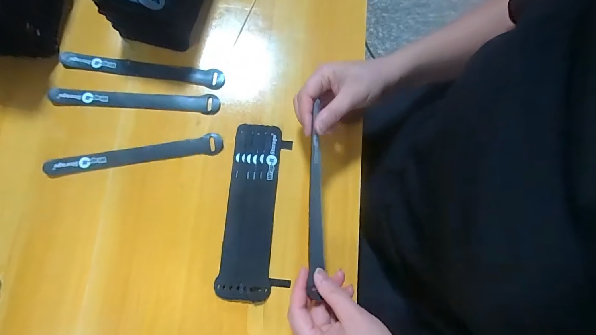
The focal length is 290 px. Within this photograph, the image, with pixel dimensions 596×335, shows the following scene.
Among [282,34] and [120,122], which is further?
[282,34]

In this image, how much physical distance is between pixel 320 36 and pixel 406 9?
801mm

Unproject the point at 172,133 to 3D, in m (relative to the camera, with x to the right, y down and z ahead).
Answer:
(-0.154, -0.042, 0.358)

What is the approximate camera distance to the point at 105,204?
353 mm

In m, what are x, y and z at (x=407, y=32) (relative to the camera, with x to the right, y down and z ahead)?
(0.411, -0.508, 1.098)

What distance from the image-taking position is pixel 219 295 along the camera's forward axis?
323 millimetres

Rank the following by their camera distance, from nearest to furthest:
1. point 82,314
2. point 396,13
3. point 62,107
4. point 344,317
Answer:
point 344,317, point 82,314, point 62,107, point 396,13

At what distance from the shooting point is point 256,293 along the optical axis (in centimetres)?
32.3

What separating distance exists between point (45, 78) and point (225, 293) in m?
0.355

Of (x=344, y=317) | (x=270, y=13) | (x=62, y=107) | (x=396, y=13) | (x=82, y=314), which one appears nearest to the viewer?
(x=344, y=317)

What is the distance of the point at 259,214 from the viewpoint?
342 millimetres

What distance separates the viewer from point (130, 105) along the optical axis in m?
0.371

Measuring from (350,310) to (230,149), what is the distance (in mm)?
222

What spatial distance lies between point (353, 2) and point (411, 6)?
32.71 inches

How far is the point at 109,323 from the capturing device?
1.057 feet

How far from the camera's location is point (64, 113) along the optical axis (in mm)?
369

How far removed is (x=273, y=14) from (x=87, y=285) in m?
0.476

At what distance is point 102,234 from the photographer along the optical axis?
34.8 centimetres

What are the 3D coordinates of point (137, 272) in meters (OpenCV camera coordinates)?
(-0.187, 0.123, 0.340)

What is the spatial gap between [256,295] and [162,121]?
238 mm

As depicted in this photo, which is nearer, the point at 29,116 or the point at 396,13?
the point at 29,116

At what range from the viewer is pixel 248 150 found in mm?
356

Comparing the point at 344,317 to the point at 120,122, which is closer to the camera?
the point at 344,317
